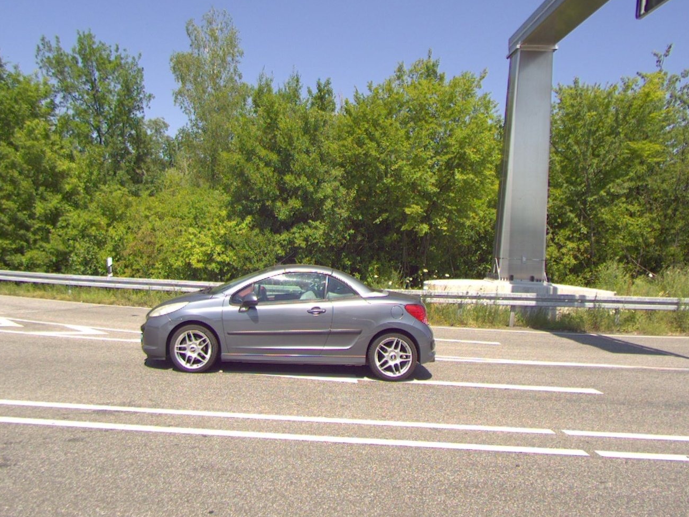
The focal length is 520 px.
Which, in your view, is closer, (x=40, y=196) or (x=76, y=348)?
(x=76, y=348)

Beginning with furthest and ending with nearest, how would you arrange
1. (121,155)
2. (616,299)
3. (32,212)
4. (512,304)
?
(121,155)
(32,212)
(512,304)
(616,299)

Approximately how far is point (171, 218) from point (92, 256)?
3.35m

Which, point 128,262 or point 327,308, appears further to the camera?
point 128,262

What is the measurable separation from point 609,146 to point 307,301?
54.1 feet

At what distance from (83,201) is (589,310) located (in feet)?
55.7

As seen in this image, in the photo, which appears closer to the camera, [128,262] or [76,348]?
[76,348]

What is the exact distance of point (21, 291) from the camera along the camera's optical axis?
16.1 metres

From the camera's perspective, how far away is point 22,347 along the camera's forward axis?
24.7 feet

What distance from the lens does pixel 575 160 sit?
66.7 feet

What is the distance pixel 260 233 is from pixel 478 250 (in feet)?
34.9

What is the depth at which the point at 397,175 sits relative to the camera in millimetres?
18549

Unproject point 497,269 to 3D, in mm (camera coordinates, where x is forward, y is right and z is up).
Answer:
(15966, 4482, -315)

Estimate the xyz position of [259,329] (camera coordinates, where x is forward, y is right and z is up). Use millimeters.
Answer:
(6506, -1079, -859)

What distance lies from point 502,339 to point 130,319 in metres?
8.15

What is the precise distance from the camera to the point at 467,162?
61.8 feet

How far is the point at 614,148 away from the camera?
65.9 ft

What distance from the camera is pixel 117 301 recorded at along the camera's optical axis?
48.9 ft

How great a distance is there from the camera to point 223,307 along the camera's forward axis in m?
6.49

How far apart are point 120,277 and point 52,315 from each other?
3.97 metres

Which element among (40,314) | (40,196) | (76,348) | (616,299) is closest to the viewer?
(76,348)

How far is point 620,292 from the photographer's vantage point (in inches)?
689

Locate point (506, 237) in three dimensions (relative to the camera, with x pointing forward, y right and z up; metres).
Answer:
(15.99, 4.71, 0.60)
